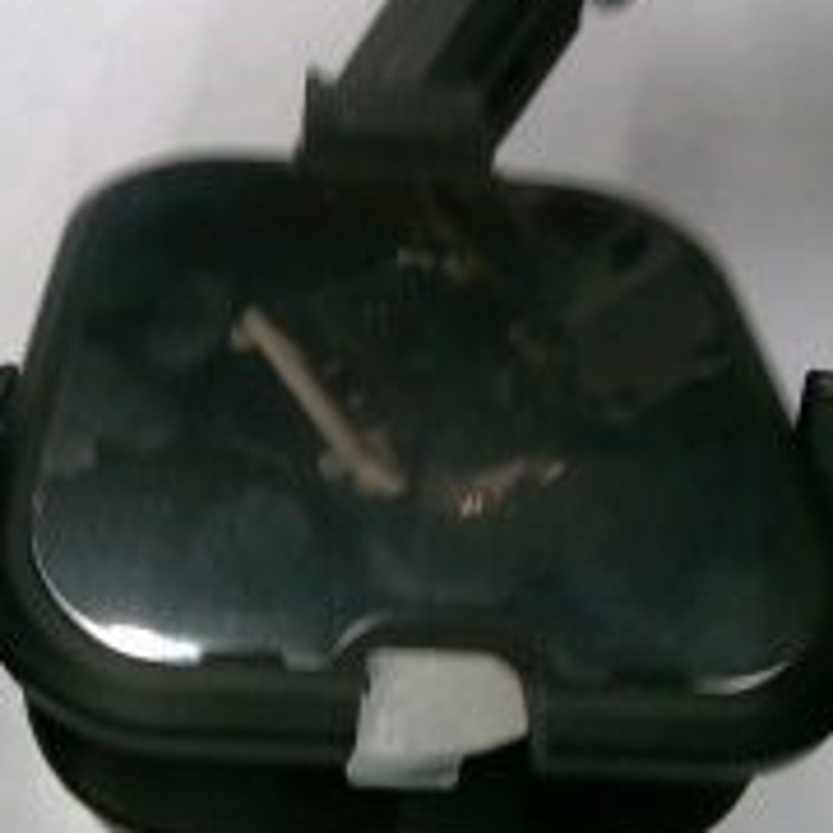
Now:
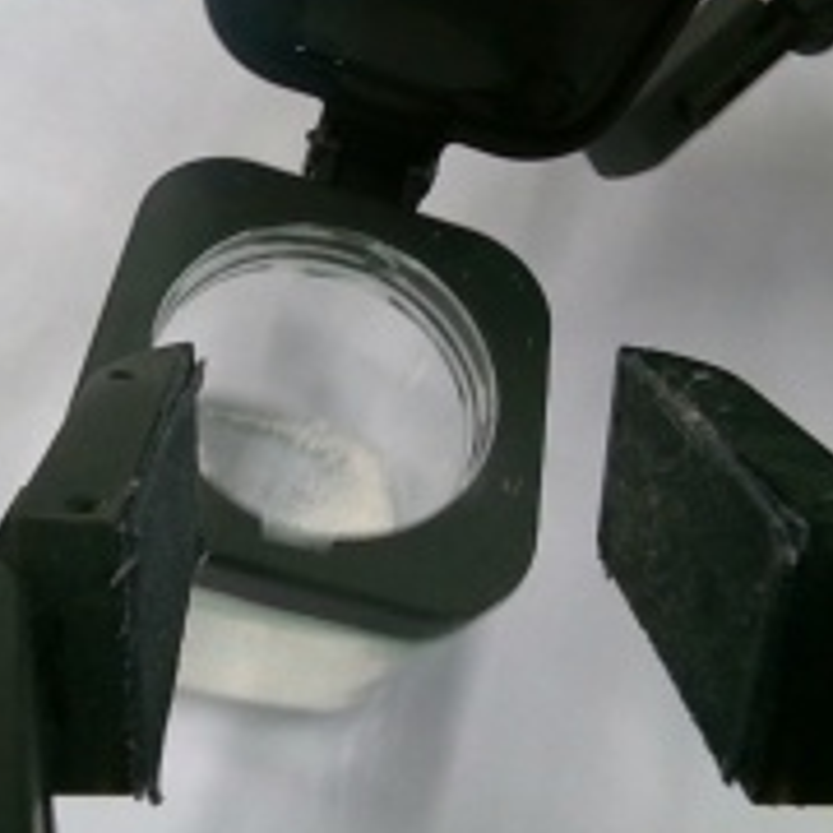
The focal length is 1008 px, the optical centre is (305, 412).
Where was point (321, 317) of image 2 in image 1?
hidden
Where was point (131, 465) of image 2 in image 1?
on the gripper
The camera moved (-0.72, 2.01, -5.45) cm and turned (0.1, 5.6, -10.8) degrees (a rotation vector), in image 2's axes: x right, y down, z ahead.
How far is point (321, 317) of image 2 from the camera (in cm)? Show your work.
Match in image 1: hidden, so can't triangulate
Estimated depth ≈ 26.5 cm
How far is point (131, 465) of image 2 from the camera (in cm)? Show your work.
Match in image 1: it moves with the camera, so can't triangulate
Estimated depth ≈ 8.2 cm
